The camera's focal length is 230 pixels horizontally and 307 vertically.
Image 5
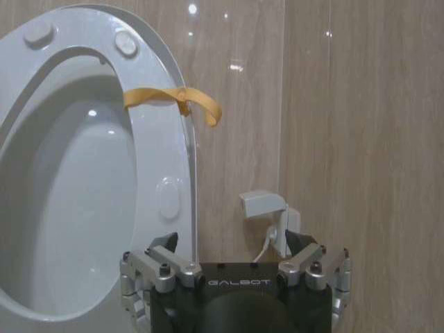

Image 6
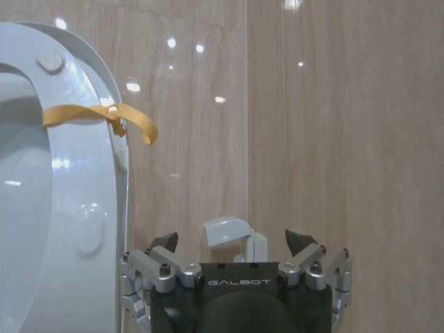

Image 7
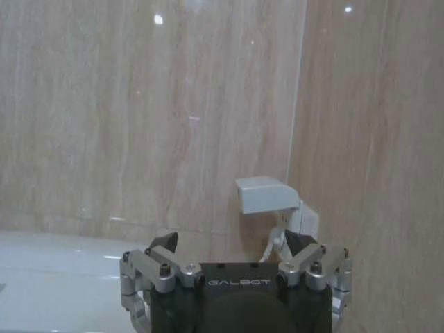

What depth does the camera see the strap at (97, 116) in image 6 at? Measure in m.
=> 0.315 metres
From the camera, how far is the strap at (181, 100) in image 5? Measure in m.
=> 0.354 metres
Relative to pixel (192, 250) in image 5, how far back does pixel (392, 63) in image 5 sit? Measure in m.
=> 0.075 metres
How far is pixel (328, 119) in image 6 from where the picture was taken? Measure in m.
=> 0.408 metres
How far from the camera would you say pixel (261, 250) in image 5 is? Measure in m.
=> 0.680 metres
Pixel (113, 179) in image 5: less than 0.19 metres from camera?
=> no
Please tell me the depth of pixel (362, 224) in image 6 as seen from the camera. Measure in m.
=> 0.332 metres
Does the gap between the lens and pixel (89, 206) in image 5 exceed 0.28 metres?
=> yes
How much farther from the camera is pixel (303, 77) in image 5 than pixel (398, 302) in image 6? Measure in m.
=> 0.419 metres
